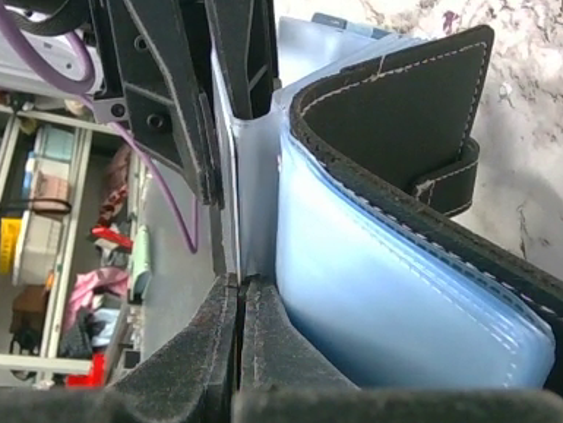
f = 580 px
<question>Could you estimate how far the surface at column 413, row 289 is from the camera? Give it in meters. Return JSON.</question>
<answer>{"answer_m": 0.101}</answer>
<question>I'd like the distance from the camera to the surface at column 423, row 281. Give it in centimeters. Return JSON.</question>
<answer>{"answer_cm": 9.9}</answer>
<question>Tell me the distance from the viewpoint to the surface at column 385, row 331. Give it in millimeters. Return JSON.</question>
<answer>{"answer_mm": 108}</answer>
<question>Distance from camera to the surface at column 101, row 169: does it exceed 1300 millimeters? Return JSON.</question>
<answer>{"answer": true}</answer>
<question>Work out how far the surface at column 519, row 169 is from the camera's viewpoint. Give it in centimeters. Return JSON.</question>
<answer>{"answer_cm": 21.3}</answer>
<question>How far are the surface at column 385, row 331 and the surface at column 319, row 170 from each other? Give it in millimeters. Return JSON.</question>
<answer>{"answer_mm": 34}</answer>
